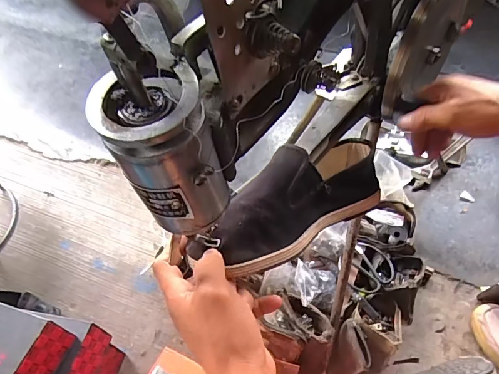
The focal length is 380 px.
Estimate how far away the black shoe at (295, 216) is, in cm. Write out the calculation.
Opposite edges: (189, 261), (373, 146)
Real size across the line of sight ≈ 23.0 cm
Apparent size = √((373 − 189)² + (261 − 146)²) = 217 px
Depth = focal length × real size / apparent size = 380 × 23.0 / 217 = 40.3 cm
